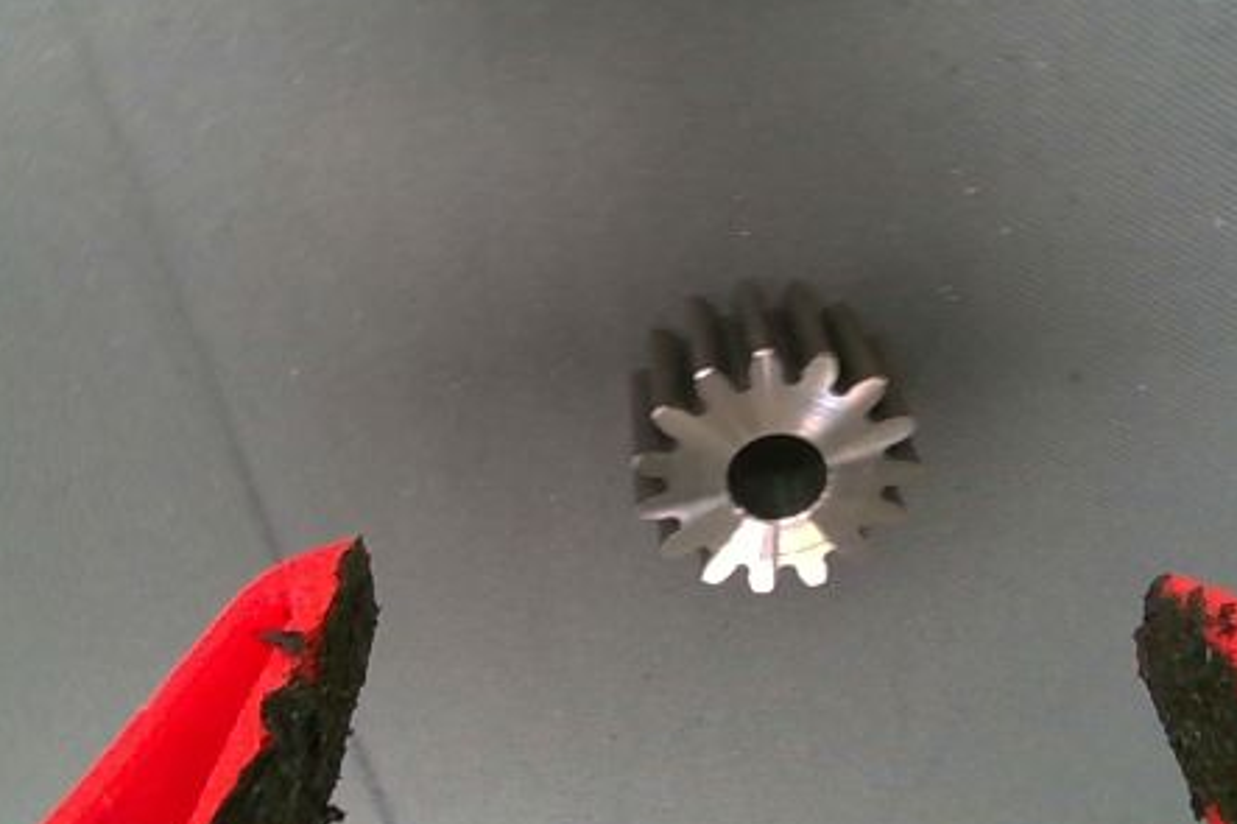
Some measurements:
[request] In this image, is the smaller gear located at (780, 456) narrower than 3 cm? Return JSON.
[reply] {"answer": false}
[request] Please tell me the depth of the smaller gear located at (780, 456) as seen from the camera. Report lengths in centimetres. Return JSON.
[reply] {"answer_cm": 18}
